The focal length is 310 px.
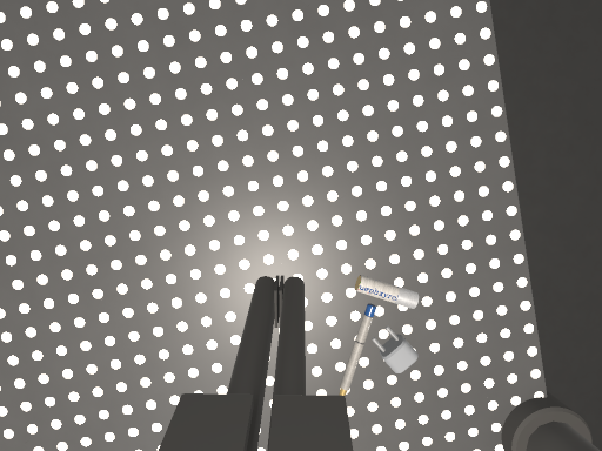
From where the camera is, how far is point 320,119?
1.085 ft

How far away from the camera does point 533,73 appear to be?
103.0cm

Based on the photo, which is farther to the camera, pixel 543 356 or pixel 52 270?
pixel 543 356

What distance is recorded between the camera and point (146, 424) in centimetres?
35.2

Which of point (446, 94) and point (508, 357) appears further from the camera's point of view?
point (508, 357)

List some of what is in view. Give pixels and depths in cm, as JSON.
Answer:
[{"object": "plug", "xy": [396, 352], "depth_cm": 32.4}, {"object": "pen", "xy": [356, 349], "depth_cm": 34.0}, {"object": "battery", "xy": [387, 291], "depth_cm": 32.7}]

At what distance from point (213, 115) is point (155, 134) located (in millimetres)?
64

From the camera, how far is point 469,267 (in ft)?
1.134

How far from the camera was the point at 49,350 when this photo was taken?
344 millimetres

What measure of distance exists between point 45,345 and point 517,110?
1320mm

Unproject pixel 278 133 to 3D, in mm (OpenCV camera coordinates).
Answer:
(-24, -98, 331)

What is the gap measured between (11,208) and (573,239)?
4.745 feet

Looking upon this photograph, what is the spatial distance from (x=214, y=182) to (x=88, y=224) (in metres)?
0.142

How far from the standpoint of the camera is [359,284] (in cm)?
32.8

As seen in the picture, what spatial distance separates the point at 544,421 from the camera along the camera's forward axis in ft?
1.113

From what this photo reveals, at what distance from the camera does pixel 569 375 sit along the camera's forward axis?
1.110 m

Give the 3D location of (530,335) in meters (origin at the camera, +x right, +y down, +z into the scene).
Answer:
(0.259, 0.124, 0.353)
